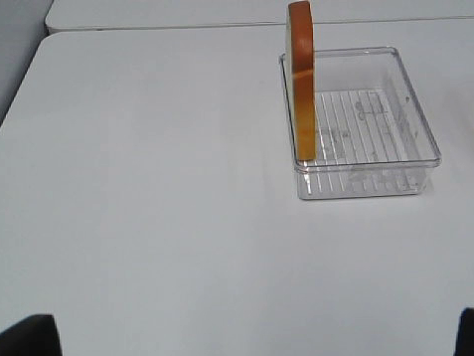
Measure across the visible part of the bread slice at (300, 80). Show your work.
Actual size ≈ 2.3 cm
Edge pixels: (287, 81), (313, 80)
Size in the image = sqrt((313 - 287)^2 + (81 - 80)^2) = 26 px
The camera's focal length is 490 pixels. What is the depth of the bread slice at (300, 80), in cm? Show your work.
Depth = focal length * actual size / size in the image = 490 * 2.3 / 26 = 43.3 cm
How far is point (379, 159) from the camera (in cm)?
51.5
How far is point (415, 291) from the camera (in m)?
0.41
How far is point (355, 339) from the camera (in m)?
0.38
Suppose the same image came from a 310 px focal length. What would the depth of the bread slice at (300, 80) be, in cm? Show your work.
Depth = focal length * actual size / size in the image = 310 * 2.3 / 26 = 27.4 cm
